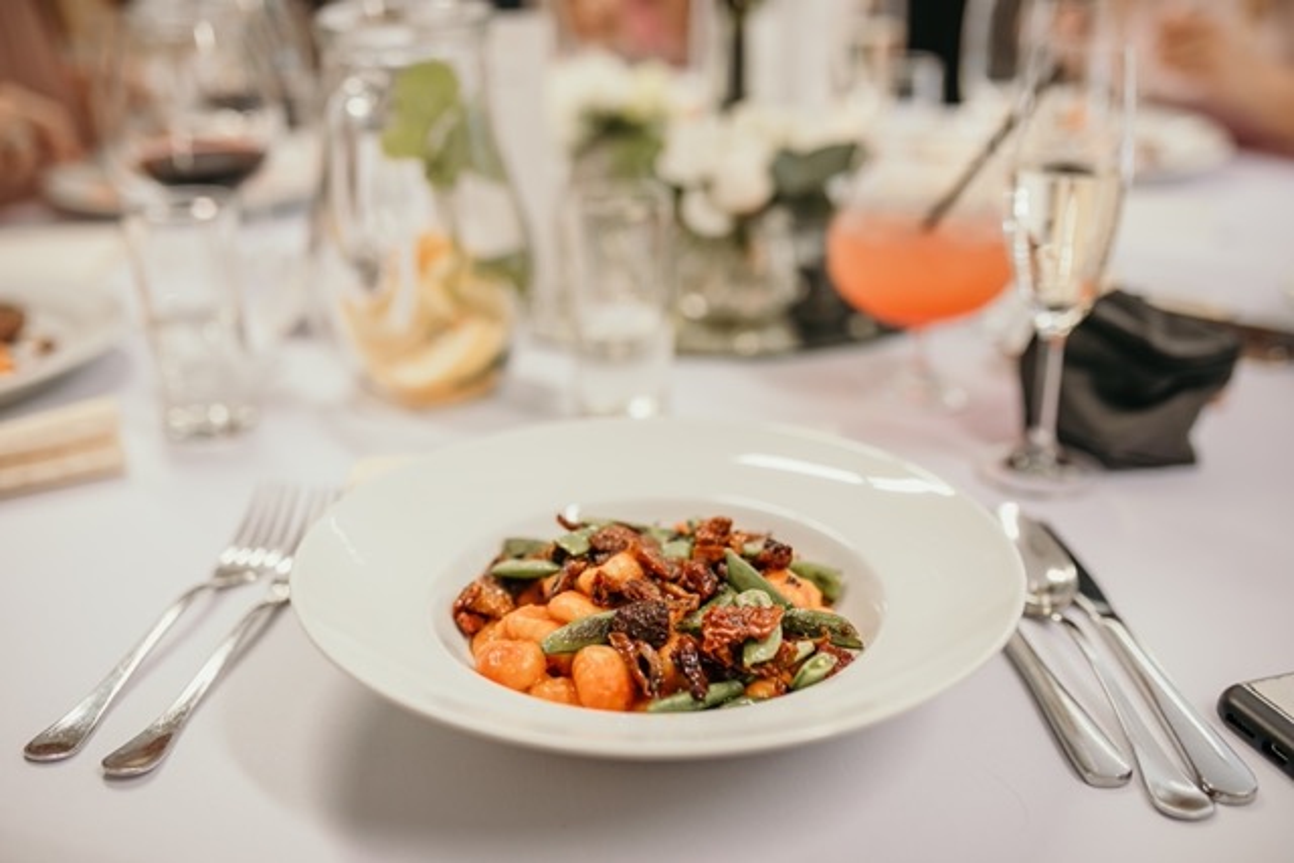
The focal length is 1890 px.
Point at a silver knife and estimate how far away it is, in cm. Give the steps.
Pixel: (1169, 700)
Edge pixels: (1044, 526), (1244, 801)
Size in the image = sqrt((1244 - 1044)**2 + (801 - 526)**2) = 340 px
True size ~ 12.2 cm
Depth = focal length * true size / size in the image = 1890 * 12.2 / 340 = 67.8 cm
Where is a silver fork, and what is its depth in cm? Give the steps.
Pixel: (219, 657)
Edge pixels: (126, 777), (336, 494)
Size in the image = sqrt((336 - 126)**2 + (777 - 494)**2) = 352 px
True size ~ 13.1 cm
Depth = focal length * true size / size in the image = 1890 * 13.1 / 352 = 70.3 cm
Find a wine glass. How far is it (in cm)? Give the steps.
Pixel: (908, 239)
Edge pixels: (904, 53), (929, 405)
Size in the image = sqrt((929 - 904)**2 + (405 - 53)**2) = 353 px
True size ~ 18.9 cm
Depth = focal length * true size / size in the image = 1890 * 18.9 / 353 = 101.2 cm
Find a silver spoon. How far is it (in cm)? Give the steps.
Pixel: (1137, 730)
Edge pixels: (1007, 504), (1189, 819)
Size in the image = sqrt((1189 - 1007)**2 + (819 - 504)**2) = 364 px
True size ~ 13.6 cm
Depth = focal length * true size / size in the image = 1890 * 13.6 / 364 = 70.6 cm
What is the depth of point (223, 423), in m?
0.986
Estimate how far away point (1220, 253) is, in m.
1.244
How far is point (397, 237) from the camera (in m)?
0.994
